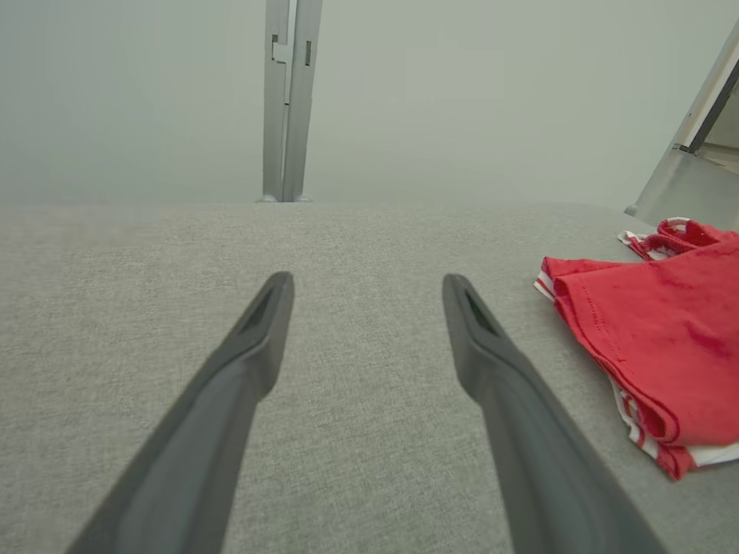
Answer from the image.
[request] Which lies at a shorter distance from the camera: the point at column 205, row 308 or the point at column 5, row 132?
[reply] The point at column 205, row 308 is closest.
[request] The point at column 245, row 228 and the garment at column 695, row 338: which is further from the camera?
[reply] The point at column 245, row 228 is more distant.
[request] Let me check the distance from the garment at column 695, row 338 to the point at column 168, row 330. Answer in cm.
[reply] Somewhere around 34.5 centimetres.
[request] Give me the depth of the point at column 168, row 330. Answer in cm.
[reply] Approximately 21.6 centimetres.
[request] Need depth of the point at column 580, row 89 from the camera. Answer in cm.
[reply] 79.1 centimetres, roughly.
